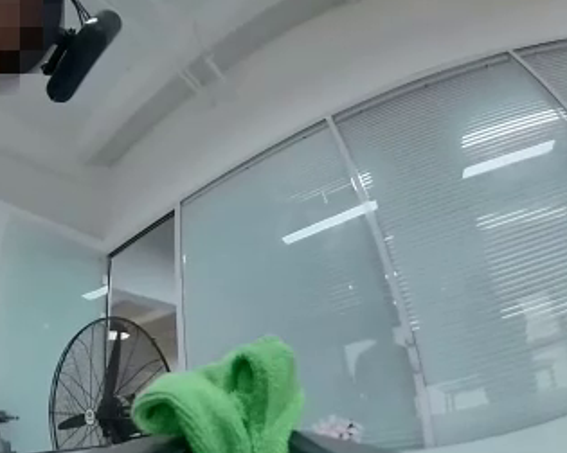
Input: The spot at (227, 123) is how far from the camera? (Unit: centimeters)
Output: 179.7
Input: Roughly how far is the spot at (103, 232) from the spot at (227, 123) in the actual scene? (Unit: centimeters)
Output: 139.4
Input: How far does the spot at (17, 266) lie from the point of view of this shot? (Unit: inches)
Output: 49.7
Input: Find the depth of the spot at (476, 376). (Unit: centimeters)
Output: 69.1
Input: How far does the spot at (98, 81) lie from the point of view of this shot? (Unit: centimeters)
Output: 185.0
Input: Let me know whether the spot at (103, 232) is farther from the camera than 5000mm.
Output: No.
